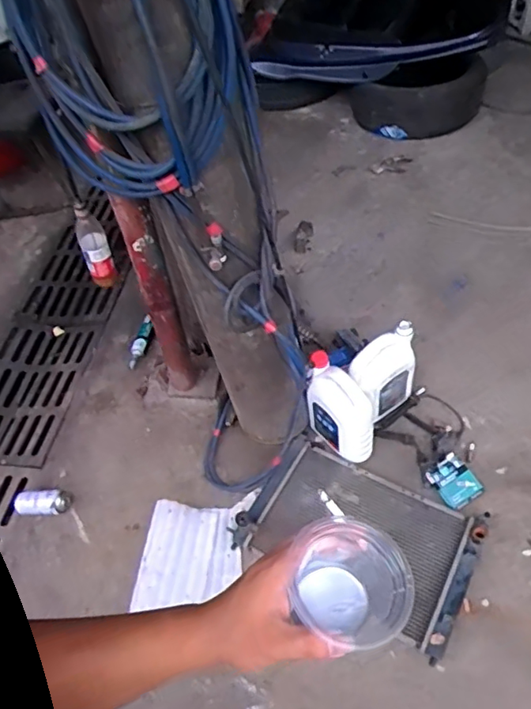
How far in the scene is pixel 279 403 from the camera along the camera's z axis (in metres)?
1.48

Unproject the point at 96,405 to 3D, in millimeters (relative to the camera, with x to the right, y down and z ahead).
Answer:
(-550, 166, 1799)

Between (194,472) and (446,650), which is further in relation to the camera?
(194,472)

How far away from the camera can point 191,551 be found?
142.7 centimetres

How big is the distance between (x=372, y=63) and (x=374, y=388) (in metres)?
1.62

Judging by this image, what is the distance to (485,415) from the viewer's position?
62.92 inches

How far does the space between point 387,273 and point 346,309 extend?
24.4 centimetres

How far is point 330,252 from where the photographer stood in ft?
6.91

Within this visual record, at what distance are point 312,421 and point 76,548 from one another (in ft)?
2.38

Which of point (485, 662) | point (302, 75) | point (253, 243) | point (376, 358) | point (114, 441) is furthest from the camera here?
point (302, 75)

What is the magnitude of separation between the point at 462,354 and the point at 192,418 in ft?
2.87

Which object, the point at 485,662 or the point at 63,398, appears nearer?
the point at 485,662

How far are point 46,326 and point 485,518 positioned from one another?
1.62 meters

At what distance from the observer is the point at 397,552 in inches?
15.77

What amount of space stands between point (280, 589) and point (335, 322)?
152.3 centimetres

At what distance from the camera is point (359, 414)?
1432mm

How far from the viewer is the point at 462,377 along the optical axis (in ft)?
5.57

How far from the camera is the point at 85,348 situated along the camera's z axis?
1993 mm

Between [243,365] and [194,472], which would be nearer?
[243,365]

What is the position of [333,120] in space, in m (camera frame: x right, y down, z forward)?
(0.323, -1.105, 2.611)

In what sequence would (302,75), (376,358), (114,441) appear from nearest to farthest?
(376,358), (114,441), (302,75)

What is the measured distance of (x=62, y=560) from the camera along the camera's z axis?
147.8 centimetres

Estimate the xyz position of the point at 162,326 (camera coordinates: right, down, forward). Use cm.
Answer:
(-26.9, -7.3, 143.9)
